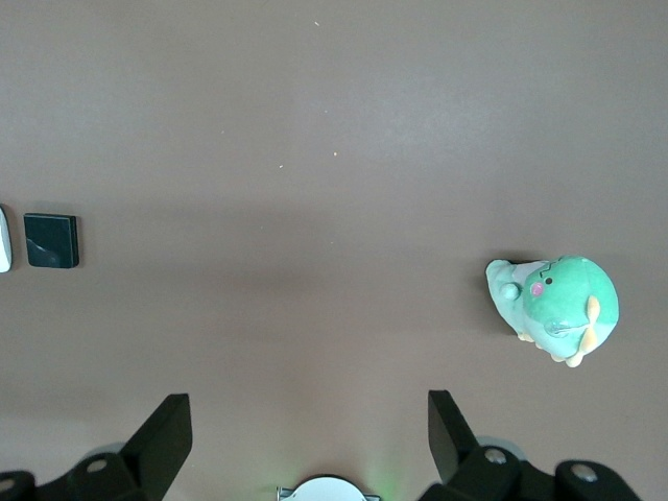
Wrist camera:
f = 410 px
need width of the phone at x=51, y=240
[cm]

7.7 centimeters wide.

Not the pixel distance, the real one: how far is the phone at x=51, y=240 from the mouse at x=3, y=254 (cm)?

Straight line: 8.6 centimeters.

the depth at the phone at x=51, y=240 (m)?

I'd say 0.622 meters.

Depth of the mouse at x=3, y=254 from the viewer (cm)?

The camera is 63.2 centimeters from the mouse at x=3, y=254.

